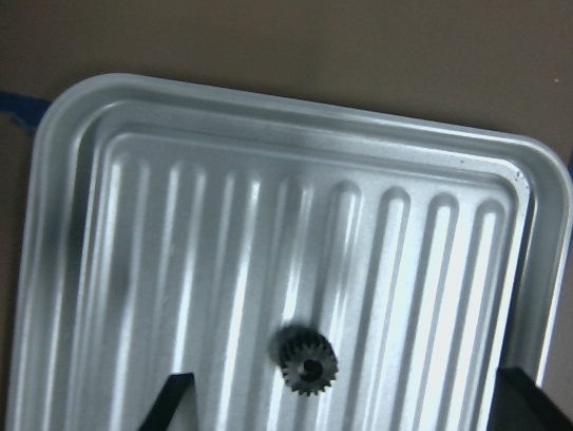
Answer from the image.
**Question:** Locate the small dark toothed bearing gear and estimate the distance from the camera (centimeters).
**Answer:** (x=306, y=359), 18.6 centimeters

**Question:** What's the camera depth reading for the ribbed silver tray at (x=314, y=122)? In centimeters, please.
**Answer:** approximately 18.1 centimeters

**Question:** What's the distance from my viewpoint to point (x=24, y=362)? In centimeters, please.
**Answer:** approximately 18.0 centimeters

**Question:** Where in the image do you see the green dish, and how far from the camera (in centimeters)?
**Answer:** not in this picture

